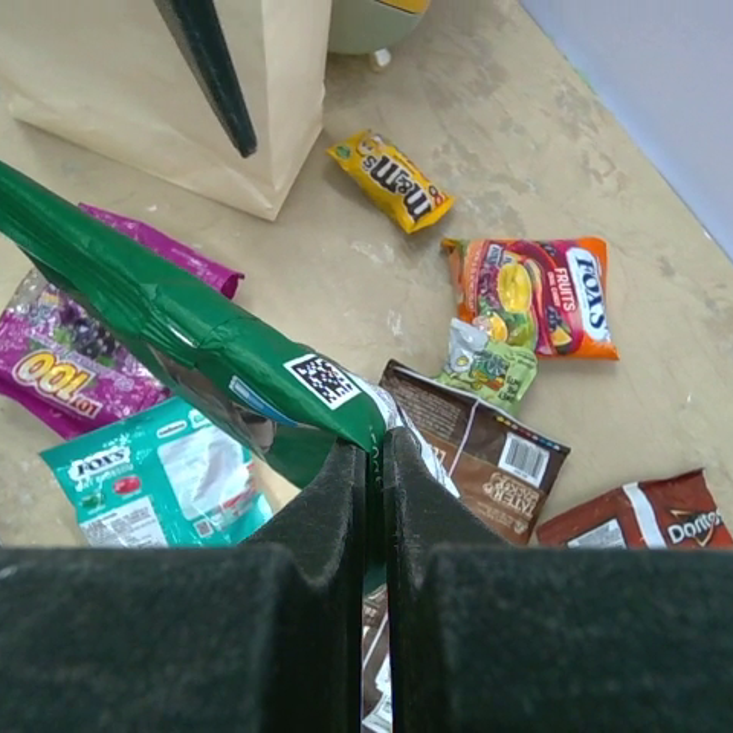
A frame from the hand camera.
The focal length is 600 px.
[INFO] the small green packet at (484, 367) major axis length: 74 mm.
[INFO] the orange-red packet at (532, 293)_width: 130 mm.
[INFO] the small green packet at (484, 367) real width: 48 mm.
